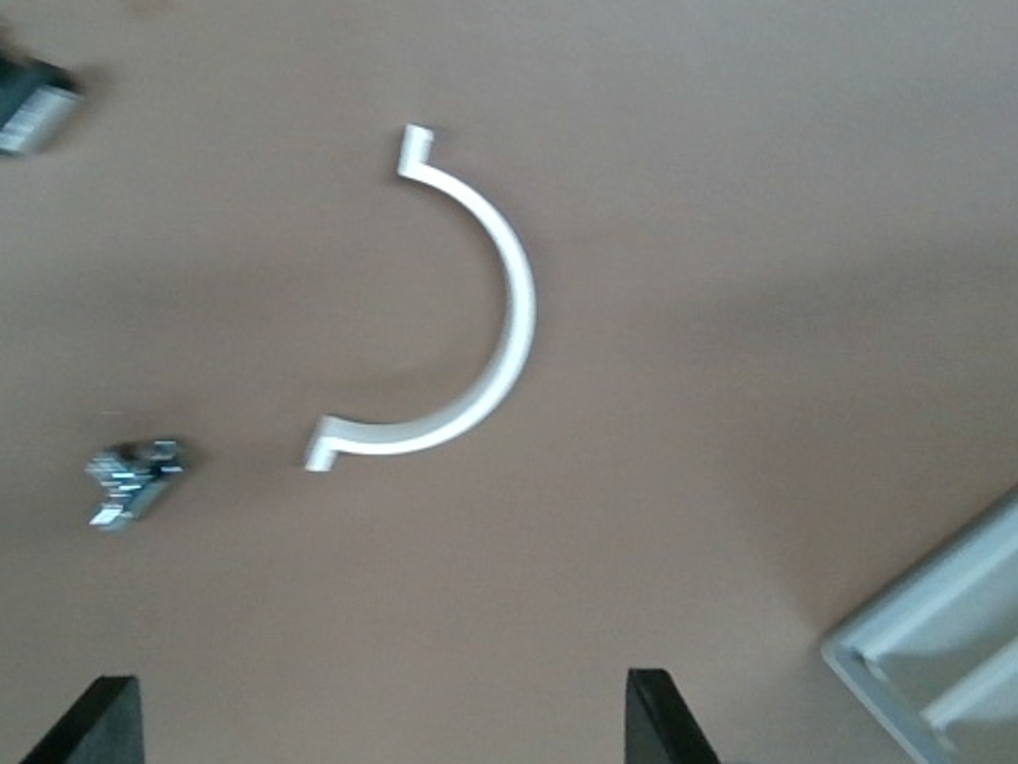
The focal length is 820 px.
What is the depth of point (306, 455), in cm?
48.0
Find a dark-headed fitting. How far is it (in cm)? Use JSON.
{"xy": [5, 85], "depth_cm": 38.4}
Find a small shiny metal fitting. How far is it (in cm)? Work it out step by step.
Location: (136, 480)
Edge pixels: (136, 443), (139, 515)
Size in the image = √((139 − 136)² + (515 − 443)²) = 72 px
Actual size ≈ 4.1 cm
Distance from the camera = focal length × actual size / size in the image = 820 × 4.1 / 72 = 46.7 cm
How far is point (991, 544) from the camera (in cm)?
51.4
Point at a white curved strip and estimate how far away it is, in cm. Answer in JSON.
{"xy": [520, 310], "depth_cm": 44.7}
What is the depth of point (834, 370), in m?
0.493
